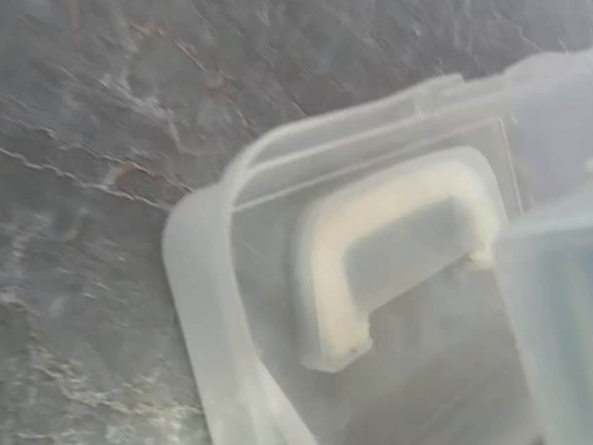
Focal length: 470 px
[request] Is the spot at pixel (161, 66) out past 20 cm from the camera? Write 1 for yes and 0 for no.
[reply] 0
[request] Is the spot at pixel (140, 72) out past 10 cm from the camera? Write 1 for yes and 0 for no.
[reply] 1
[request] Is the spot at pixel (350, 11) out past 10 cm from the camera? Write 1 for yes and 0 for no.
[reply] 1
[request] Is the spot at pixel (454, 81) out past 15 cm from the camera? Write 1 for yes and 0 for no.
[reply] 1
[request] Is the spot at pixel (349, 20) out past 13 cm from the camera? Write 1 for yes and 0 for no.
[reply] 1
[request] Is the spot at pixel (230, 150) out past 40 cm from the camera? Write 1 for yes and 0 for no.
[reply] 0
